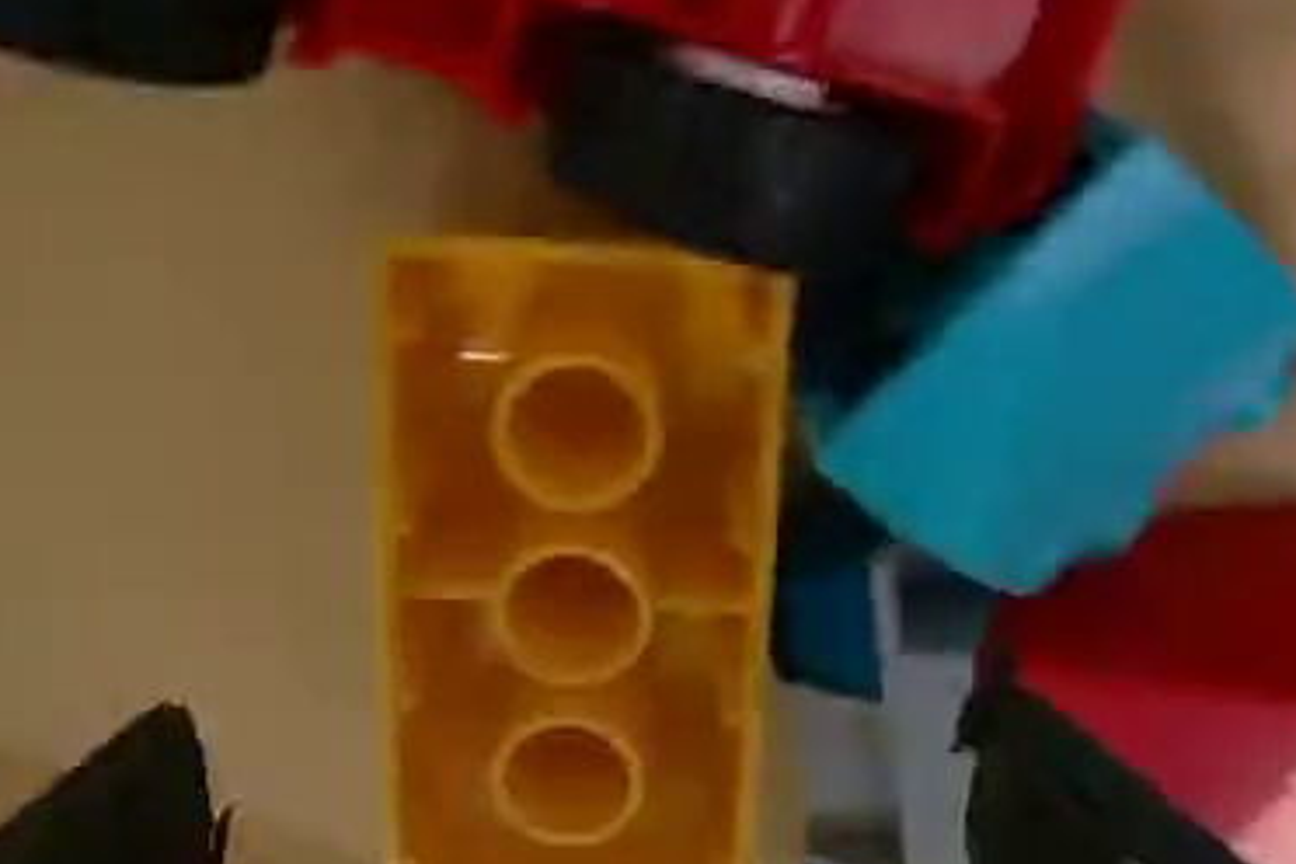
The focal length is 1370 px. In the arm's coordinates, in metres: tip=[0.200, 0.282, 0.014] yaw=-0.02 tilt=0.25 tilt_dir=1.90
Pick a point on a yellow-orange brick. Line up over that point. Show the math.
Yellow-orange brick: at (573, 590)
Where the gripper would land: (610, 638)
Offset right in the image ~ -0.003 m
Offset up in the image ~ 0.003 m
Image right, in the arm's axes = (cos(yaw), sin(yaw)) = (cos(-0.02), sin(-0.02)) = (1.000, -0.020)
Image up, in the arm's axes = (-sin(yaw), cos(yaw)) = (0.020, 1.000)
Move = offset right * image right + offset up * image up = -0.003 * (1.000, -0.020) + 0.003 * (0.020, 1.000) = (-0.003, 0.003) m
Goal = tip + move = (0.200, 0.282) + (-0.003, 0.003) = (0.197, 0.285) m
Distance to move = sqrt((-0.003)**2 + 0.003**2) = 0.004 m
Lined up before the move (within 0.02 m)? 0.004 < 0.02, so yes
